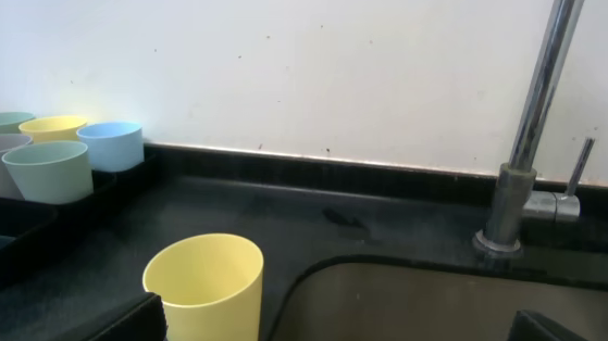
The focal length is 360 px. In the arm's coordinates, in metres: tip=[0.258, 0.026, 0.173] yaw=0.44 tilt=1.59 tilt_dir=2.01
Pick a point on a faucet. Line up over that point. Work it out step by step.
Faucet: at (534, 127)
Spot straight below the gripper: below the image
Gap right in the image ≈ 0.191 m
Gap up in the image ≈ 0.277 m
Image right, in the arm's axes = (cos(yaw), sin(yaw)) = (cos(0.44), sin(0.44)) = (0.905, 0.426)
Image up, in the arm's axes = (-sin(yaw), cos(yaw)) = (-0.426, 0.905)
Move = gap right × image right + gap up × image up = 0.191 × (0.905, 0.426) + 0.277 × (-0.426, 0.905) = (0.055, 0.332) m
New position = tip + move = (0.258, 0.026) + (0.055, 0.332) = (0.313, 0.358) m
Distance to move = √(0.055² + 0.332²) = 0.337 m
Lined up before the move (within 0.02 m)? 0.337 ≥ 0.02, so no
